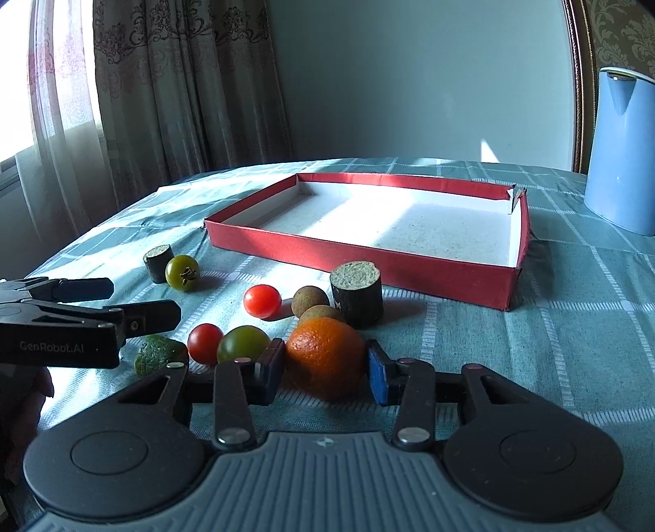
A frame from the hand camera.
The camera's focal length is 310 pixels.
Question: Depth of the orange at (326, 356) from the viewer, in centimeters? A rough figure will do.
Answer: 12 cm

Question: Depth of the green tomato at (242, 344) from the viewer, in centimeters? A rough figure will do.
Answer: 14 cm

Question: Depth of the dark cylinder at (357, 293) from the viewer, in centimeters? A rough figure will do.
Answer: 19 cm

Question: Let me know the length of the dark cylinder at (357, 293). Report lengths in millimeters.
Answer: 46 mm

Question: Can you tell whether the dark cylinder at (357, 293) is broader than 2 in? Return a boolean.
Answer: false

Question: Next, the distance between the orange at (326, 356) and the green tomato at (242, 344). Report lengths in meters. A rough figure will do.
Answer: 0.04 m

